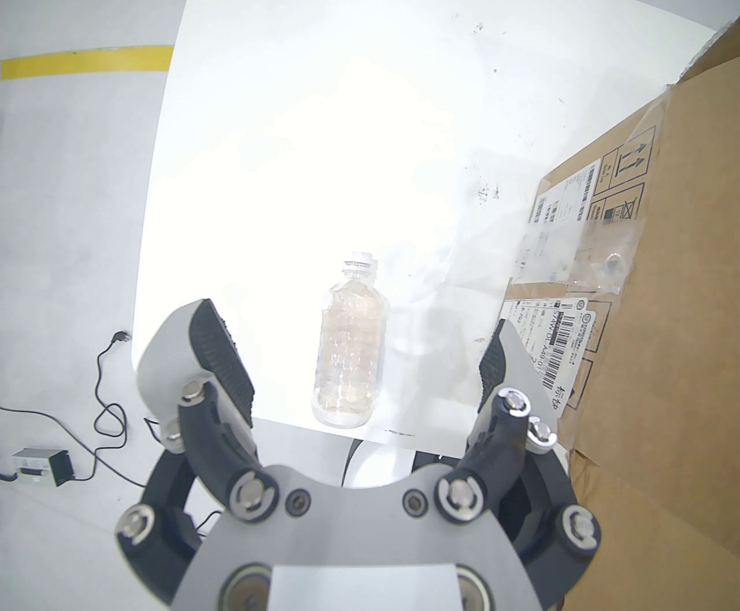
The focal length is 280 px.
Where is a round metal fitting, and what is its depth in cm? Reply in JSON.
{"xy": [134, 525], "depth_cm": 5.8}
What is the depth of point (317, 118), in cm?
31.4
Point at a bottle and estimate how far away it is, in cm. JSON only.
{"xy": [353, 317], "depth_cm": 25.1}
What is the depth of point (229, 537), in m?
0.05
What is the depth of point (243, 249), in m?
0.33
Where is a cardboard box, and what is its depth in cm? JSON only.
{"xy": [633, 253], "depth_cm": 15.2}
